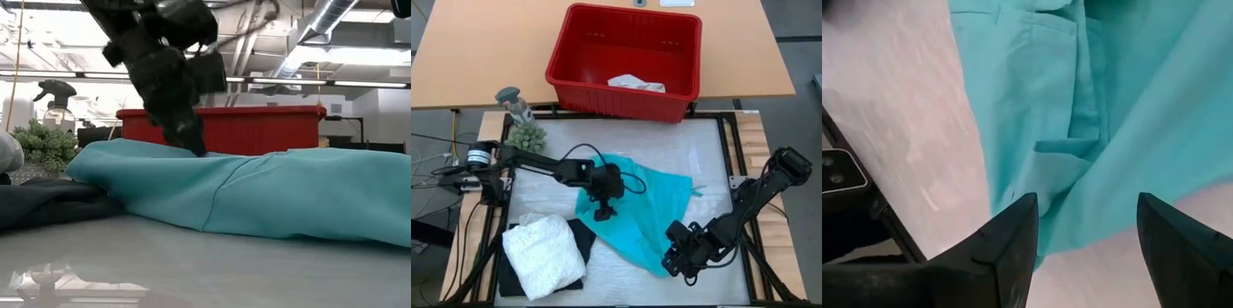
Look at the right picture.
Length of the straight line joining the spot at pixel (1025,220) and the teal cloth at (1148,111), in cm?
approx 10.0 cm
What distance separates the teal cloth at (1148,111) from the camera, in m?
Roughly 0.147 m from the viewpoint.
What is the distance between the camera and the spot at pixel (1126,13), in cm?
The camera is 17.4 cm from the spot at pixel (1126,13).
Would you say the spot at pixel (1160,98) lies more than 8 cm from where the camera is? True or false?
true
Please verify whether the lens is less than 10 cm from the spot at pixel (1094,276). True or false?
false
